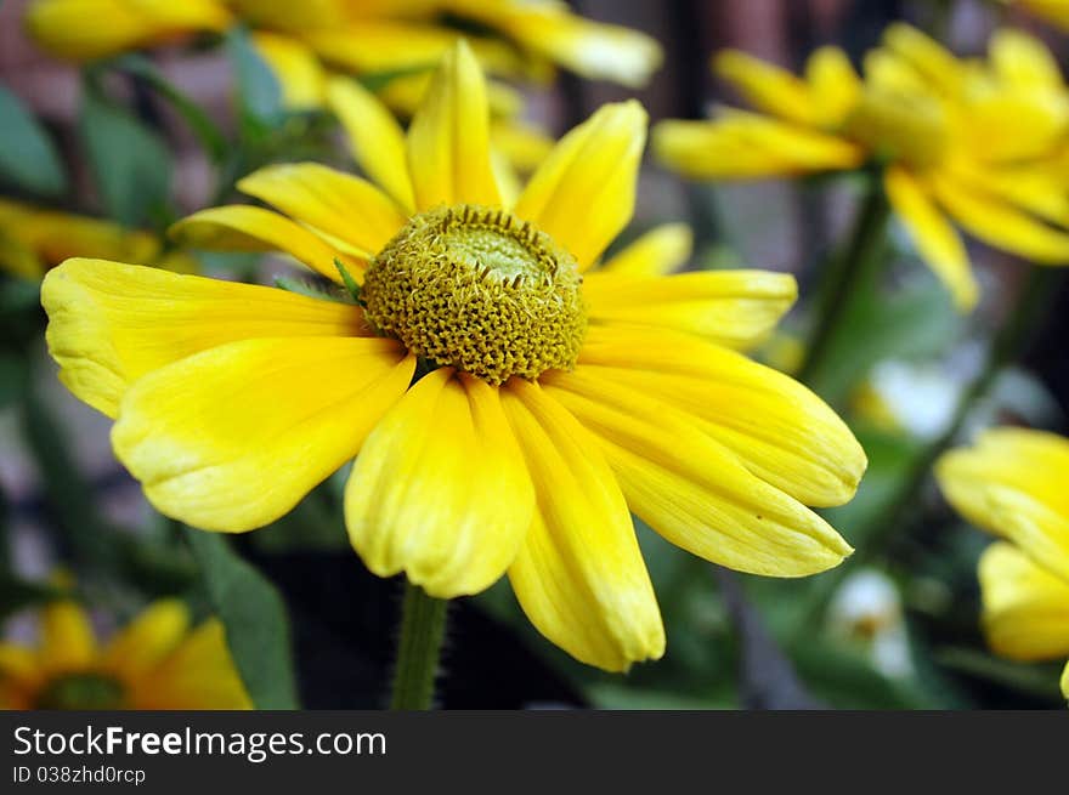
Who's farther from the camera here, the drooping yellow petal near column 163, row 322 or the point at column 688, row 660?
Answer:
Of the drooping yellow petal near column 163, row 322 and the point at column 688, row 660, the one with the larger depth is the point at column 688, row 660.
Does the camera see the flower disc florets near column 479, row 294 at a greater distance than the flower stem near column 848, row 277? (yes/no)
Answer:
No.
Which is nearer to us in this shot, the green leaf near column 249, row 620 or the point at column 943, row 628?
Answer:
Between the green leaf near column 249, row 620 and the point at column 943, row 628, the one more in the foreground is the green leaf near column 249, row 620.
